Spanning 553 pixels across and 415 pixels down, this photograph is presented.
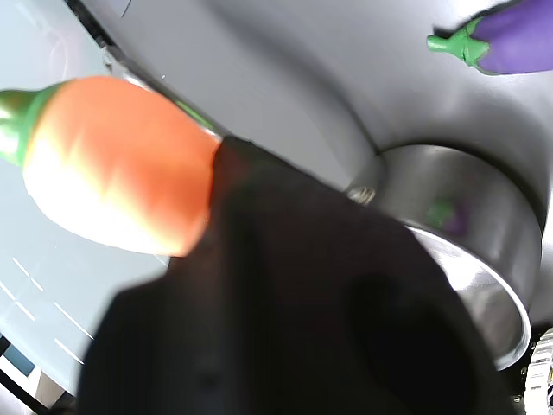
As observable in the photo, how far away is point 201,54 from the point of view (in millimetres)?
357

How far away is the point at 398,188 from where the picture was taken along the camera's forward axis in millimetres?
235

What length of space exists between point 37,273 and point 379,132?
41.5cm

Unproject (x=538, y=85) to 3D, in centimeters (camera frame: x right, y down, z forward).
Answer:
(17.3, -8.0, 17.0)

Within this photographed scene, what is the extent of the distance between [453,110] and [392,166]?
6.5 centimetres

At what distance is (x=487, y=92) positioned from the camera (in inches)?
7.99

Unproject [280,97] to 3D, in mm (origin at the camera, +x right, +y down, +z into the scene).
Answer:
(12, -106, 338)

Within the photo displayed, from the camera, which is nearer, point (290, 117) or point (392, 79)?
point (392, 79)

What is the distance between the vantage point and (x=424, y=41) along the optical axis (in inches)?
8.16

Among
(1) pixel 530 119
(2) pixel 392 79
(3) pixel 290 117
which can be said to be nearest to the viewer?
(1) pixel 530 119

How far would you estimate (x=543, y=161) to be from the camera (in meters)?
0.20

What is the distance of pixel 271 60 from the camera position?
0.31m

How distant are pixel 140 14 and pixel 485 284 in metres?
0.48

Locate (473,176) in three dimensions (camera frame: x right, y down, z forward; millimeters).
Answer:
(140, -23, 221)

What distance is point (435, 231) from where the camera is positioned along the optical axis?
19.4 centimetres

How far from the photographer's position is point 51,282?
394mm

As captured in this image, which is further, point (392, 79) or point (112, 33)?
point (112, 33)

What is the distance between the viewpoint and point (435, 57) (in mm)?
211

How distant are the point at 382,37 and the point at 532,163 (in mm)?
146

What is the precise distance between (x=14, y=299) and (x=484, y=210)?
488 mm

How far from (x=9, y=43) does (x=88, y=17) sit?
0.13 m

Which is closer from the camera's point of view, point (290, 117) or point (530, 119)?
point (530, 119)

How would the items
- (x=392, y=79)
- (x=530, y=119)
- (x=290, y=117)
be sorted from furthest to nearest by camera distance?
1. (x=290, y=117)
2. (x=392, y=79)
3. (x=530, y=119)
